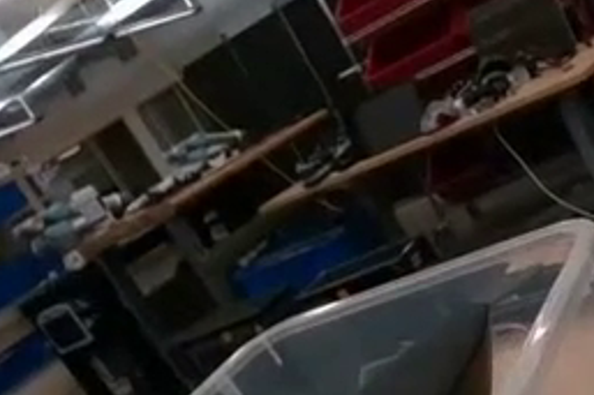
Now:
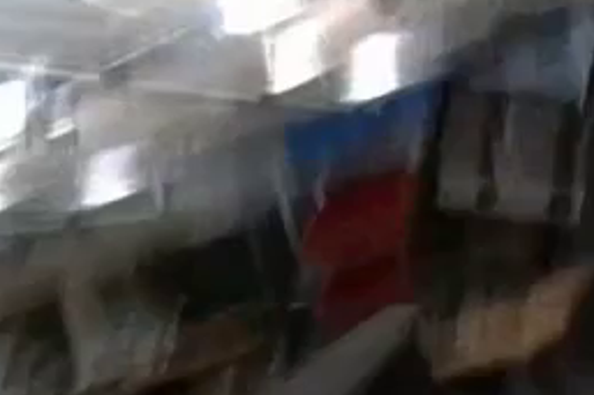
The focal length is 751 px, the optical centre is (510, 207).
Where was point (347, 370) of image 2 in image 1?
on the gripper
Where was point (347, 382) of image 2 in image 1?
on the gripper
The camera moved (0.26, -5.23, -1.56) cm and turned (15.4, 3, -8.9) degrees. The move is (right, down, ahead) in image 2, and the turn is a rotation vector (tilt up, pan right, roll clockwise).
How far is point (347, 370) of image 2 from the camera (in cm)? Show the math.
Match in image 1: it moves with the camera, so can't triangulate
Depth by eye ≈ 8.2 cm
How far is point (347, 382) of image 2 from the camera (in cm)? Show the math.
Match in image 1: it moves with the camera, so can't triangulate
Depth by eye ≈ 7.8 cm
